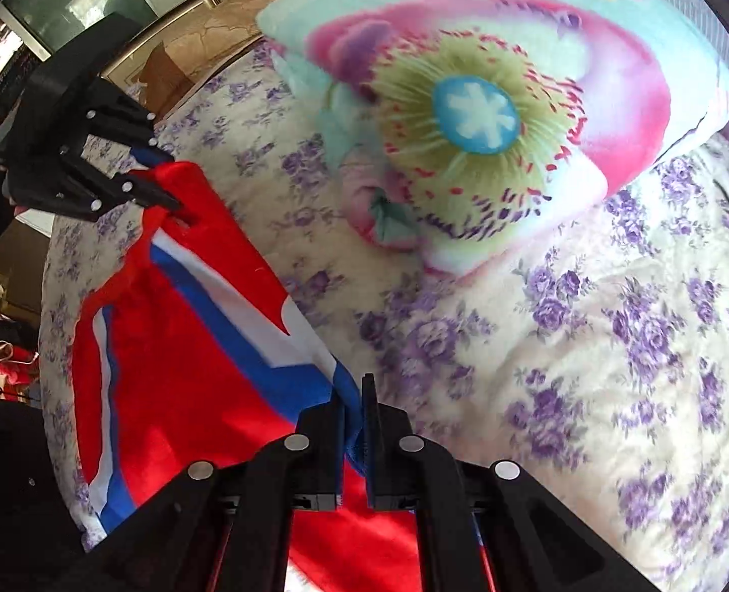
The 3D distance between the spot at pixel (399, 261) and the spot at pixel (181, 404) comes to 176 mm.
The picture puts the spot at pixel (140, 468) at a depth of 164 mm.
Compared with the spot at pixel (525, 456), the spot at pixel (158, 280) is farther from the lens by 67 mm.
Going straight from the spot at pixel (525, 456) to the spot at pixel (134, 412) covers 277 mm.
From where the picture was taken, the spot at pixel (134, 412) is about 181 mm away.
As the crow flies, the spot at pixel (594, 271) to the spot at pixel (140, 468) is 358 mm.
